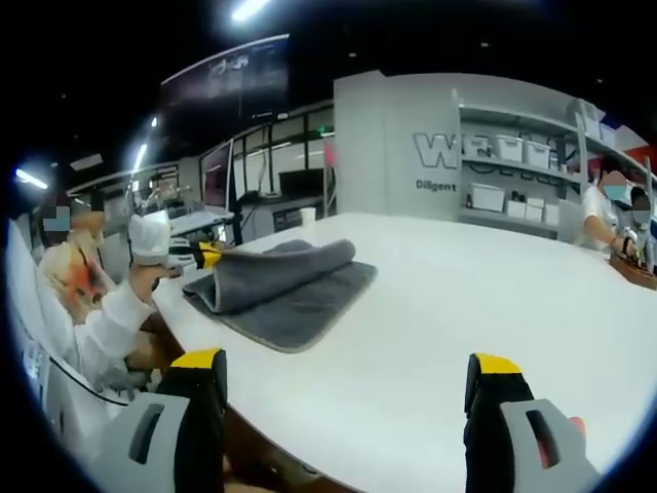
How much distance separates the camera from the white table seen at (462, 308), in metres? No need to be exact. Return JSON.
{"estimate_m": 0.33}
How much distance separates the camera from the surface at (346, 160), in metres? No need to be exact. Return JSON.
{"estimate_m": 2.86}
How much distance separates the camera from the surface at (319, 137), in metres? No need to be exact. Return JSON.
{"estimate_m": 3.47}
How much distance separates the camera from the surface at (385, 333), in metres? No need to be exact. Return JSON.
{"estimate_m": 0.30}
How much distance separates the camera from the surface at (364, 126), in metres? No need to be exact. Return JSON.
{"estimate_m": 2.58}
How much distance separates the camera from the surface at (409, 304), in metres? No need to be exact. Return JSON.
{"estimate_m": 0.36}
